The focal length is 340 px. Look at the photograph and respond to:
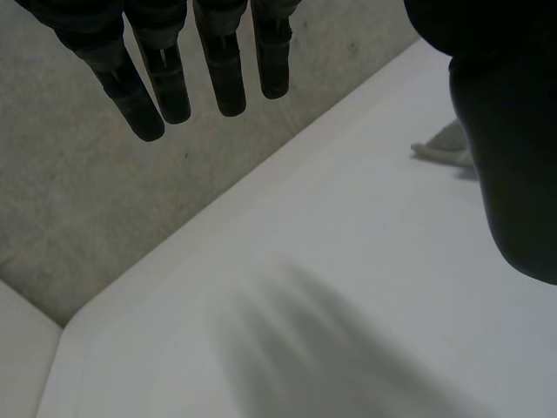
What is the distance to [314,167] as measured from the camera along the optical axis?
518 millimetres

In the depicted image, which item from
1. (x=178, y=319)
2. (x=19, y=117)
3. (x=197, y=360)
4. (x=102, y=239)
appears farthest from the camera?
(x=102, y=239)

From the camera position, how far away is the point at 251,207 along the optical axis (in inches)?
21.17

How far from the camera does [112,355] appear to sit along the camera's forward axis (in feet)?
1.35

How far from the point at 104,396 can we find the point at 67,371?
12.9 centimetres

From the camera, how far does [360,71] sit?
748 mm

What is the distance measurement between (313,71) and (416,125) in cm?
33.5

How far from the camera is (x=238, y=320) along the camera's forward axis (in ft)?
1.08

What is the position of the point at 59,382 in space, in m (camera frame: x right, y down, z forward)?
(-0.280, 0.218, 0.432)

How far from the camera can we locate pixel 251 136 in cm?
67.4

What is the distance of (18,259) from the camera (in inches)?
21.76

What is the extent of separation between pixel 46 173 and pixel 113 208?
0.372 feet

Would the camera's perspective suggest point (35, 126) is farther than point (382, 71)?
No

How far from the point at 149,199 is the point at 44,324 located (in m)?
0.26

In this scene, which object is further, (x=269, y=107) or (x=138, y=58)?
(x=269, y=107)

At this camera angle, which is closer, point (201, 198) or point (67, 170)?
point (67, 170)

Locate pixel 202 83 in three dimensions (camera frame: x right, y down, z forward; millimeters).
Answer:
(-140, -234, 618)

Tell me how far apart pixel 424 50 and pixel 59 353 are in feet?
2.79

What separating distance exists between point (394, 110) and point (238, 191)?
11.74 inches

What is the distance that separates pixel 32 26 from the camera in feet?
1.65

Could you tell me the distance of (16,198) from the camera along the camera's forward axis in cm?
53.6

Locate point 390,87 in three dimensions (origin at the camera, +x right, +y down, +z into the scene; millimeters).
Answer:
(203, -227, 621)

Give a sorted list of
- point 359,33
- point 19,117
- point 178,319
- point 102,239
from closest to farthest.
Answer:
point 178,319, point 19,117, point 102,239, point 359,33
